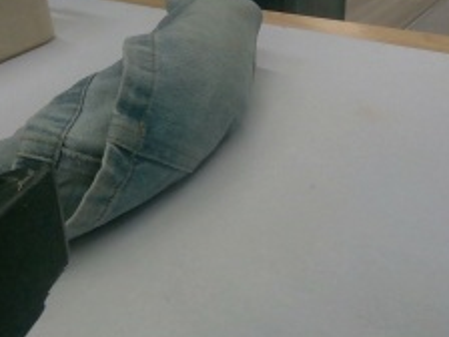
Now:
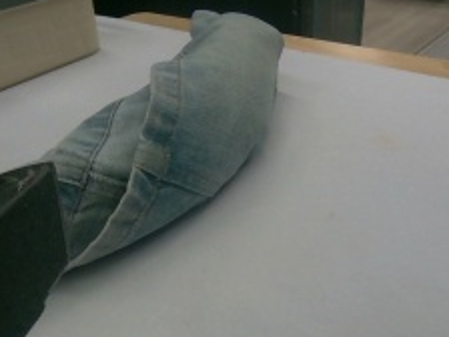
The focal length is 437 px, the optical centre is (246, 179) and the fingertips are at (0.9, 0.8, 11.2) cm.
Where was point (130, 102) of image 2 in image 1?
[102, 77]
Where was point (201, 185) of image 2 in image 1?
[179, 160]
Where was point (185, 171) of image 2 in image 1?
[162, 146]
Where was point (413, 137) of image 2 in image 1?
[395, 108]
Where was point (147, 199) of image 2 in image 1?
[123, 175]
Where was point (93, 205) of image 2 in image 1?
[67, 182]
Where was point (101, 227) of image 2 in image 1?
[76, 204]
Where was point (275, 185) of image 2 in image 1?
[256, 160]
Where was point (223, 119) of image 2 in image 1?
[200, 92]
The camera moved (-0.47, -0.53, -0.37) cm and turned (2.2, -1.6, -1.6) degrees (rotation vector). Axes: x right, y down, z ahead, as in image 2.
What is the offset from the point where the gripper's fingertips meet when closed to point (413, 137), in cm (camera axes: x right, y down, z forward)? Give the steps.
In image 1: (395, 108)
Lens distortion: small
With the camera's turn undone = (395, 108) rotated by (-2.2, 1.6, 1.6) degrees = (410, 129)
Parallax in y = 129 - 137 = -8 px, too small to triangulate
Depth by eye ~ 32.3 cm
Right of the camera = (x - centre x) * depth / focal length = (413 - 246) * 32.3 / 437 = 12.3 cm
Down from the camera = (y - centre y) * depth / focal length = (137 - 179) * 32.3 / 437 = -3.1 cm
Offset = (right, down, depth) - fingertips = (12.3, -3.1, 32.3) - (0.9, 0.8, 11.2) = (11.4, -3.9, 21.1) cm
Between the fingers? no
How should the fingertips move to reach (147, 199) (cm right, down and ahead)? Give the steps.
In image 1: (123, 175)
Lens distortion: small
With the camera's turn undone = (123, 175) rotated by (-2.2, 1.6, 1.6) degrees = (136, 189)
Parallax in x = 136 - 147 = -11 px
Pixels from centre = 136 - 246 = -110 px
Depth = (focal length * move right - pixels from centre * move ahead) / parallax = (437 * (-0.47) - (-110) * (-0.37)) / (-11) = (-205.39 - 40.7) / (-11) = -246.09 / (-11) = 22.4 cm
Right of the camera = (x - centre x) * depth / focal length = (147 - 246) * 22.4 / 437 = -5.1 cm
Down from the camera = (y - centre y) * depth / focal length = (199 - 179) * 22.4 / 437 = 1.0 cm
Offset = (right, down, depth) - fingertips = (-5.1, 1.0, 22.4) - (0.9, 0.8, 11.2) = (-6.0, 0.2, 11.2) cm
Between the fingers? no
